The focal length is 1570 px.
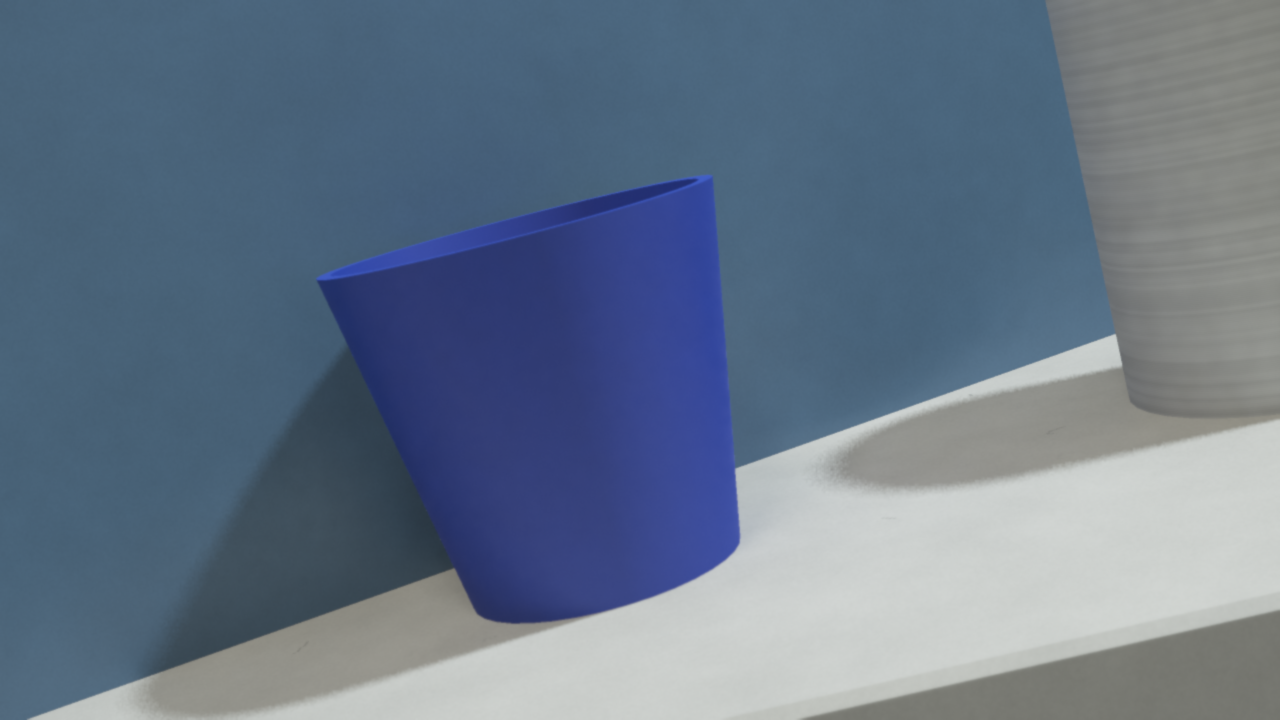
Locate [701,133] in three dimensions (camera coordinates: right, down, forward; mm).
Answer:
(16, -58, 400)

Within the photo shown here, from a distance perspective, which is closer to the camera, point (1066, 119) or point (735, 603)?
point (735, 603)

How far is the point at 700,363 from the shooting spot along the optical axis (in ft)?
1.045

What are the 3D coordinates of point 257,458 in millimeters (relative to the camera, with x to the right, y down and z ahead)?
(-88, 23, 362)

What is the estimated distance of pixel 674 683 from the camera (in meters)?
0.267

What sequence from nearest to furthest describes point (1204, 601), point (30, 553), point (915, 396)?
point (1204, 601) < point (30, 553) < point (915, 396)

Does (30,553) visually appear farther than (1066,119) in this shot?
No

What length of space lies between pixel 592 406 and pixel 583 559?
0.032m

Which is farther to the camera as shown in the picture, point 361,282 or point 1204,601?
point 361,282

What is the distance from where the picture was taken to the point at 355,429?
37.0 centimetres

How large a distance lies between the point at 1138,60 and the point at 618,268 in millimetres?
122

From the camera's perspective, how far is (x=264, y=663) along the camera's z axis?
0.342m

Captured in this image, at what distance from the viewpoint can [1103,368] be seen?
16.30 inches

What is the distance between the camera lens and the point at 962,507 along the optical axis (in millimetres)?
325

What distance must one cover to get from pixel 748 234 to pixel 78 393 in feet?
0.551

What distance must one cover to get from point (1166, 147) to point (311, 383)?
19.7cm

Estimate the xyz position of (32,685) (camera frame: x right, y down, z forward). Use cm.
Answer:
(-13.3, 7.2, 34.6)

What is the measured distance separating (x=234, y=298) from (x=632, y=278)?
0.351 feet

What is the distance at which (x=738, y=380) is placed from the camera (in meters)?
0.407

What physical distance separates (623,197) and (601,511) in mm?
88

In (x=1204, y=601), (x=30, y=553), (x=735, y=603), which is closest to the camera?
(x=1204, y=601)

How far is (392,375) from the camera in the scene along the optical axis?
1.024 feet

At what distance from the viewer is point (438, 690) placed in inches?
11.61
